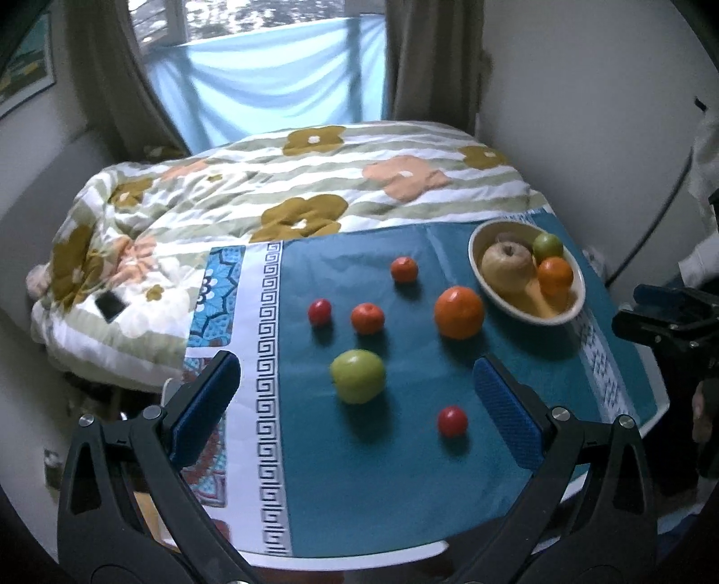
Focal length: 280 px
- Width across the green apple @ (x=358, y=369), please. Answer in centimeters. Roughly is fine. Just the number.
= 5
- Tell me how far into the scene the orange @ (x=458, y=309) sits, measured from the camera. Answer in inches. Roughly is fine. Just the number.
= 11
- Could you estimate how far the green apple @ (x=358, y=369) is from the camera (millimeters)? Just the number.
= 243
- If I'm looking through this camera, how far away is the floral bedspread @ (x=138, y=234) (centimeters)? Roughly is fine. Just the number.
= 76
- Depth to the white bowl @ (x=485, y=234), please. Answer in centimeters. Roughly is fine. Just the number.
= 39
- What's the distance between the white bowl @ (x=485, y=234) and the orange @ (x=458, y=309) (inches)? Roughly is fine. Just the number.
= 7
